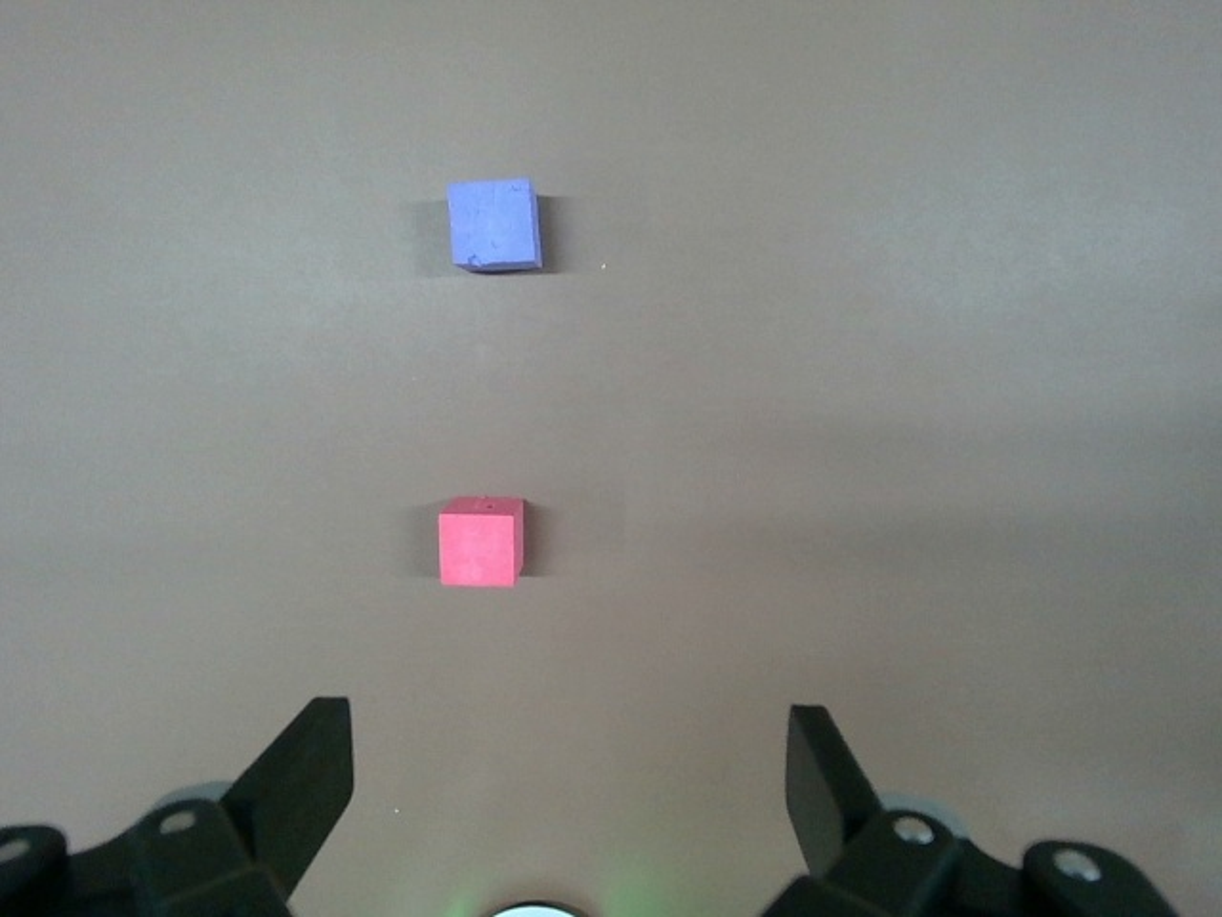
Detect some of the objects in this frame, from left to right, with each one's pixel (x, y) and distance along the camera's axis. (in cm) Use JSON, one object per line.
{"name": "pink cube", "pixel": [480, 537], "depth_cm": 58.7}
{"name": "blue cube", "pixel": [495, 226], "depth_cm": 54.3}

